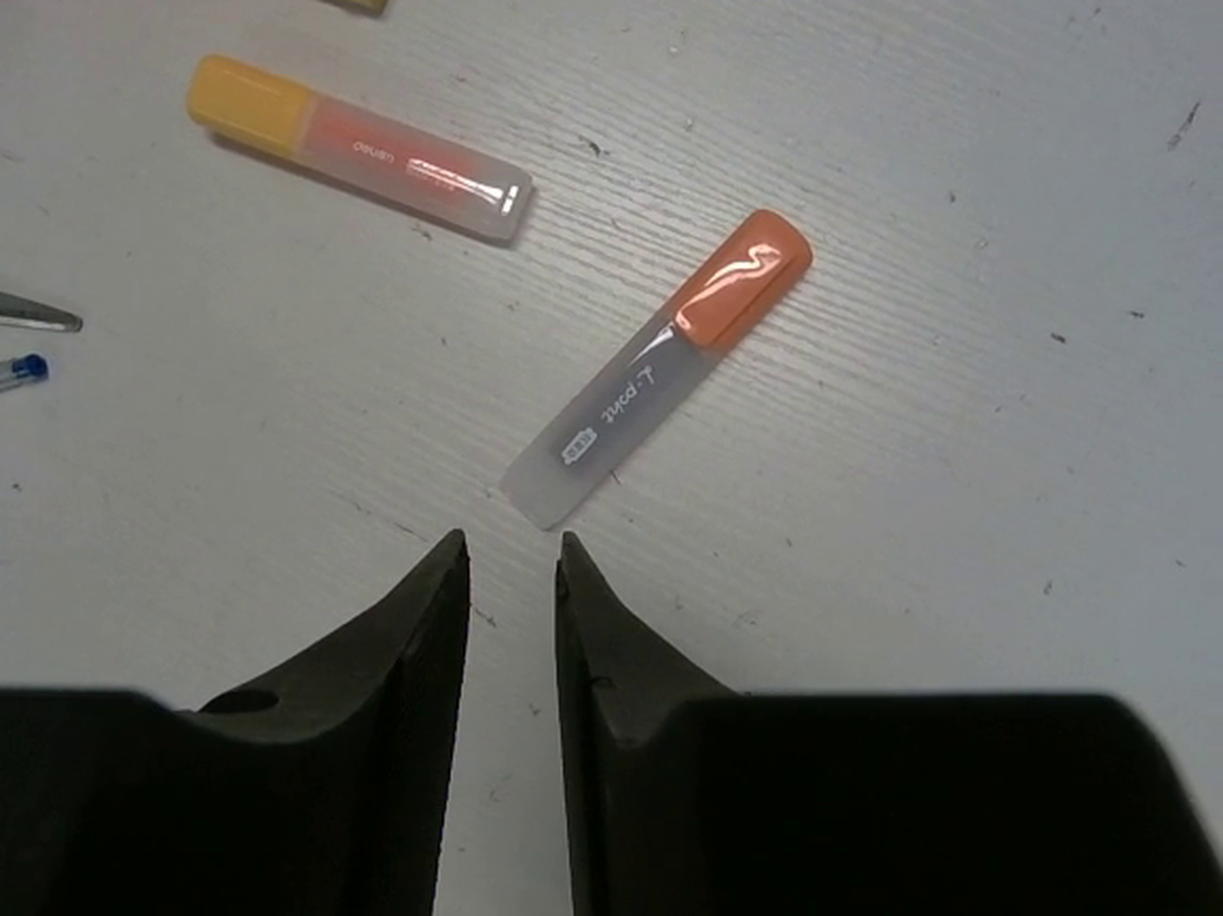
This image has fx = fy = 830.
required jaw opening for the orange-yellow marker at [764, 257]: 2.4 centimeters
the orange-yellow marker at [764, 257] tip-to-tip length: 11.7 centimeters
